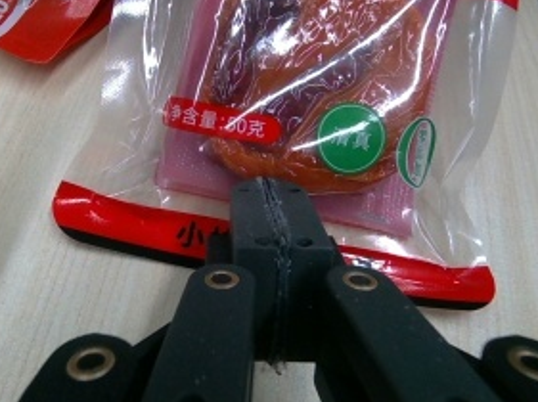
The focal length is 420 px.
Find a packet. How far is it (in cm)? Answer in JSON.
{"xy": [307, 71], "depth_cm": 10.2}
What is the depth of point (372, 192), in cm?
10.0
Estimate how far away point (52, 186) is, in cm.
11.6
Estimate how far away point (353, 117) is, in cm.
10.2
